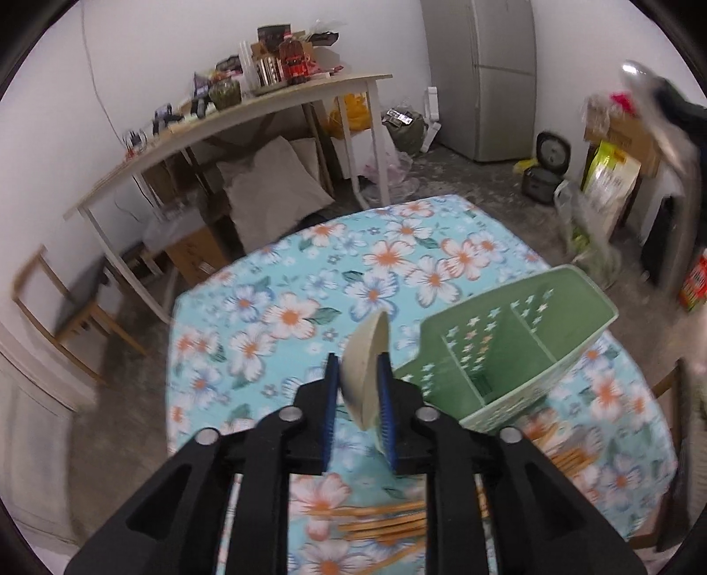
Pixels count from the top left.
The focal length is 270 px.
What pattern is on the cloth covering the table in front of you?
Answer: It has orange, white and blue flowers with green leaves on a light blue background.
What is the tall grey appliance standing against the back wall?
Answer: A fridge
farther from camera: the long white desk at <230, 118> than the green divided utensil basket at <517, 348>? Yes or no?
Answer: Yes
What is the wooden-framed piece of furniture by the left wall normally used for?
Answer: It is a chair, normally used for sitting on.
